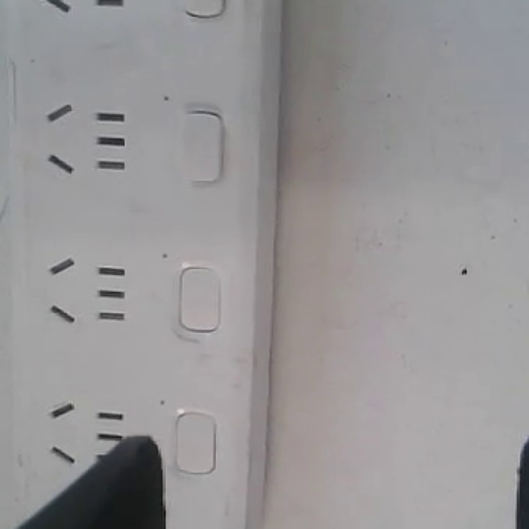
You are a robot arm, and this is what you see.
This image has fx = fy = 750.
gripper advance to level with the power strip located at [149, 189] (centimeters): 11
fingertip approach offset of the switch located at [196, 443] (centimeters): 9
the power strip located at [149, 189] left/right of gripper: left
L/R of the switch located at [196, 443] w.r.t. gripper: left
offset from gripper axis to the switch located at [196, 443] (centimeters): left 4 / down 5
